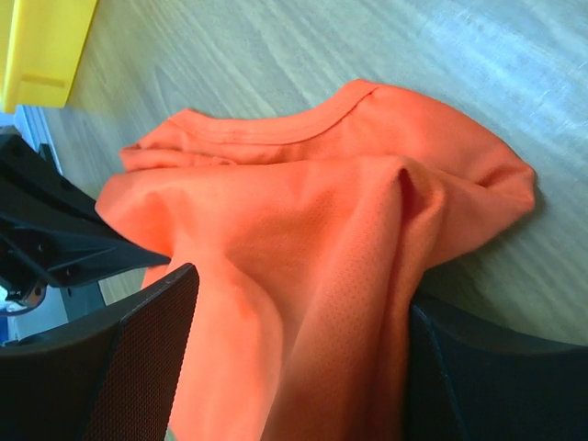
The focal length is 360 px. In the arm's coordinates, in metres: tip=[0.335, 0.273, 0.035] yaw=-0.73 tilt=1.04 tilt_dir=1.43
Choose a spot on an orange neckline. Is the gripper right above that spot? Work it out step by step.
Orange neckline: at (300, 126)
Going straight down, the gripper lands at: (291, 268)
Gap right in the image ~ -0.008 m, after correcting for the viewing angle (in raw pixels, the point is right of the landing spot)
Gap up in the image ~ 0.063 m
Image right, in the arm's axes = (cos(yaw), sin(yaw)) = (cos(-0.73), sin(-0.73)) = (0.745, -0.667)
Image up, in the arm's axes = (-sin(yaw), cos(yaw)) = (0.667, 0.745)
Move = gap right * image right + gap up * image up = -0.008 * (0.745, -0.667) + 0.063 * (0.667, 0.745) = (0.036, 0.052) m
Target = tip + move = (0.335, 0.273) + (0.036, 0.052) = (0.371, 0.325) m
Distance to move = sqrt(0.036**2 + 0.052**2) = 0.063 m
Lined up (within 0.02 m)? 0.063 >= 0.02, so no
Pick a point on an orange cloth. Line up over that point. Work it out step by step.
Orange cloth: at (310, 218)
Going straight down, the gripper lands at: (291, 268)
Gap right in the image ~ 0.015 m
Gap up in the image ~ 0.023 m
Image right, in the arm's axes = (cos(yaw), sin(yaw)) = (cos(-0.73), sin(-0.73)) = (0.745, -0.667)
Image up, in the arm's axes = (-sin(yaw), cos(yaw)) = (0.667, 0.745)
Move = gap right * image right + gap up * image up = 0.015 * (0.745, -0.667) + 0.023 * (0.667, 0.745) = (0.027, 0.007) m
Target = tip + move = (0.335, 0.273) + (0.027, 0.007) = (0.362, 0.280) m
Distance to move = sqrt(0.027**2 + 0.007**2) = 0.028 m
Lined up before moving (within 0.02 m)? 0.028 >= 0.02, so no
